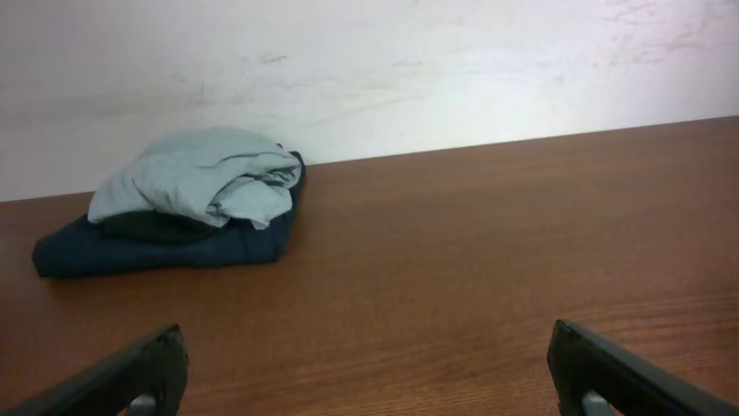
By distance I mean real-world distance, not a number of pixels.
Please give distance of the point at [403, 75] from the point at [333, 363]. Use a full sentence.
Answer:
The distance of the point at [403, 75] from the point at [333, 363] is about 17.5 inches.
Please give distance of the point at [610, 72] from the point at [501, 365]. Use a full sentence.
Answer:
The distance of the point at [610, 72] from the point at [501, 365] is about 22.4 inches.
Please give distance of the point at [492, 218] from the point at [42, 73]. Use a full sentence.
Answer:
The distance of the point at [492, 218] from the point at [42, 73] is about 25.4 inches.
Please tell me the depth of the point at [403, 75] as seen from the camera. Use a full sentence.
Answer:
The estimated depth of the point at [403, 75] from the camera is 22.8 inches.
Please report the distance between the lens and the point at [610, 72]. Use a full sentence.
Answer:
The point at [610, 72] lies at roughly 24.3 inches from the camera.
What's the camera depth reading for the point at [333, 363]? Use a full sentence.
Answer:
Looking through the camera, the point at [333, 363] is about 11.3 inches away.
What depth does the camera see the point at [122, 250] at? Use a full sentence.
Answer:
The camera sees the point at [122, 250] at a depth of 14.8 inches.
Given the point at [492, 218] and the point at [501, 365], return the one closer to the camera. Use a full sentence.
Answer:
Between the point at [492, 218] and the point at [501, 365], the one that comes first in depth is the point at [501, 365].
